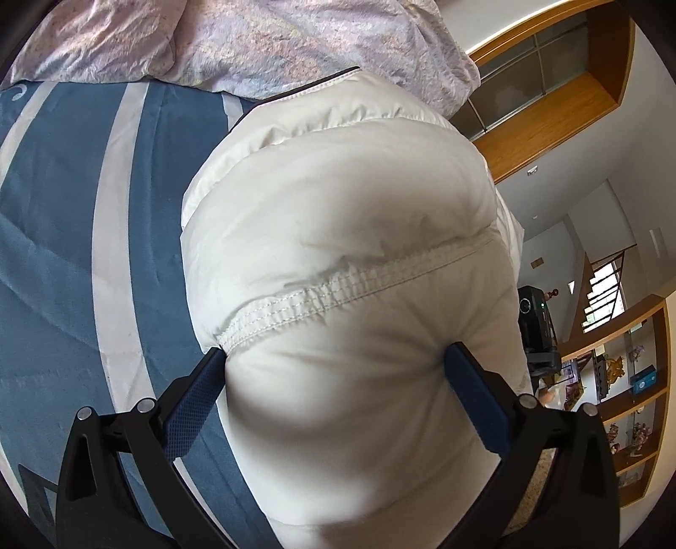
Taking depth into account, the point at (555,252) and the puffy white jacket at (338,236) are 455.0 centimeters apart.
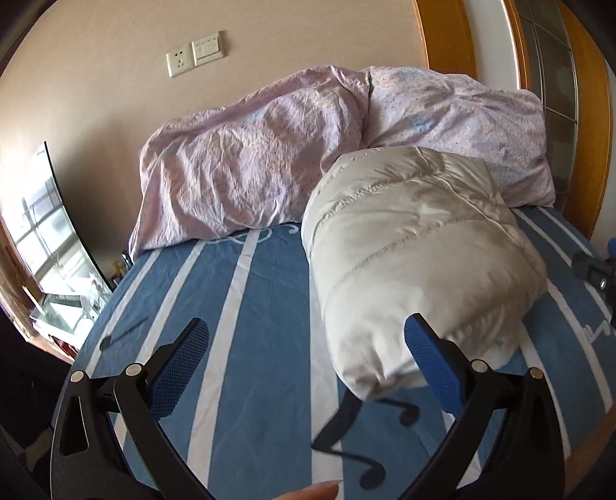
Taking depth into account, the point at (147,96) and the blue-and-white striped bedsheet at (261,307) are 68.3 centimeters apart.
